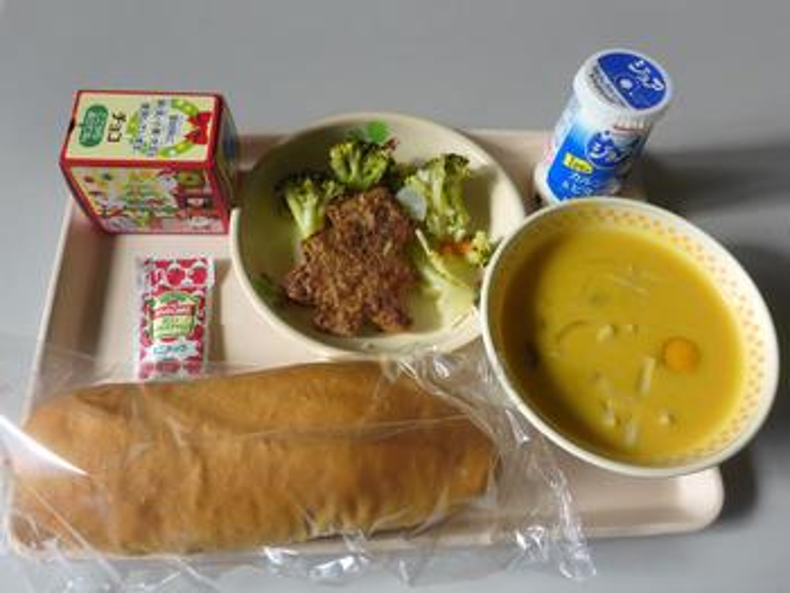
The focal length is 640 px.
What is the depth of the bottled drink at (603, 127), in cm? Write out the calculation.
Opposite edges: (635, 51), (548, 204)
Actual size ≈ 10.1 cm
Size in pixels = √((635 − 548)² + (204 − 51)²) = 176 px
Depth = focal length × actual size ÷ size in pixels = 640 × 10.1 ÷ 176 = 36.7 cm
